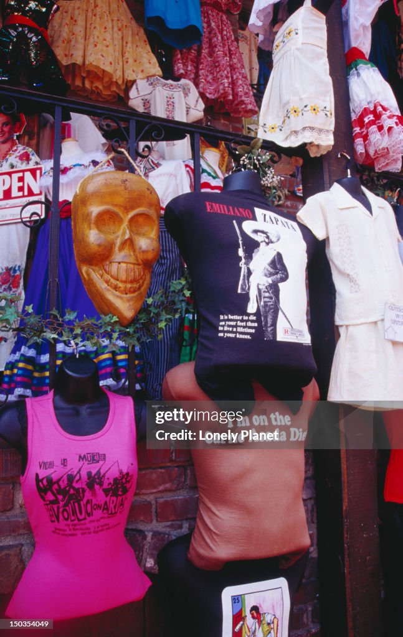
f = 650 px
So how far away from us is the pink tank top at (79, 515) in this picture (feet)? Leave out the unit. 4.8
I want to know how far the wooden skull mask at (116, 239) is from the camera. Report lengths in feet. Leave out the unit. 5.3
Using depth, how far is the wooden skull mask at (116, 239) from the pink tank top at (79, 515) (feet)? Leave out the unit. 2.2
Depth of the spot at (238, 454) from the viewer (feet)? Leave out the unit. 5.1
